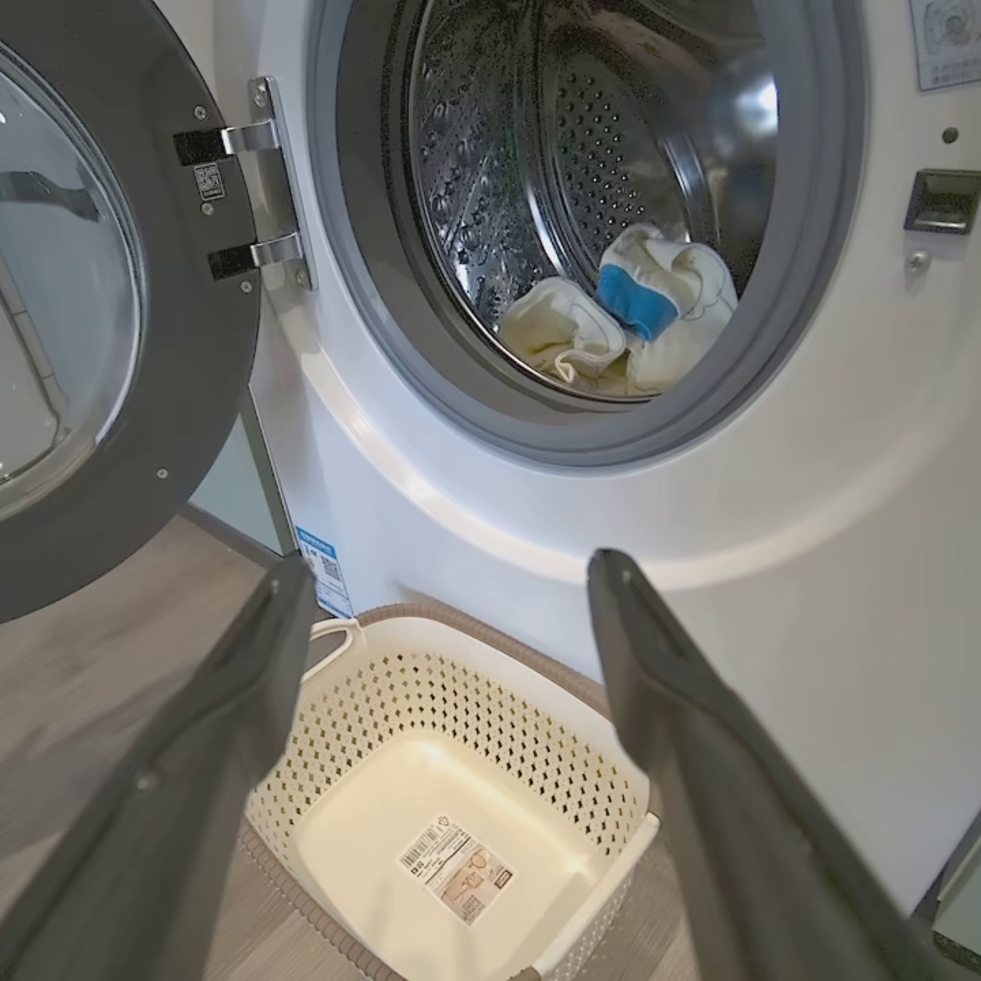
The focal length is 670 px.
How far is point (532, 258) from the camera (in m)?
0.658
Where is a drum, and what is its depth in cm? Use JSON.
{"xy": [538, 135], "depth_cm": 63.1}
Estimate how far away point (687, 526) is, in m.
0.374
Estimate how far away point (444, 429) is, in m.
0.478
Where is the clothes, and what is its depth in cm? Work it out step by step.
Location: (634, 319)
Edge pixels: (620, 318), (732, 277)
Span in pixels = sqrt((732 - 620)^2 + (318 - 277)^2) = 119 px
Physical span ≈ 9.3 cm
Depth = focal length * physical span / span in pixels = 670 * 9.3 / 119 = 52.4 cm
